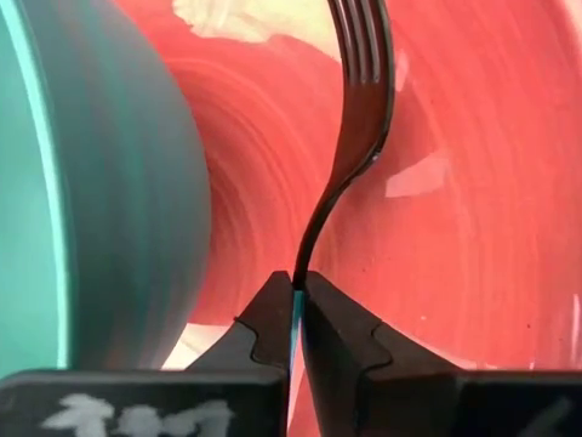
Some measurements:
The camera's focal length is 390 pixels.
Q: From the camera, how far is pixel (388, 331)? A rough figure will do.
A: 7 cm
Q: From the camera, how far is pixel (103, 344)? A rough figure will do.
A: 8 cm
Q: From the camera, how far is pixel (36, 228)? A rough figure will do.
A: 14 cm
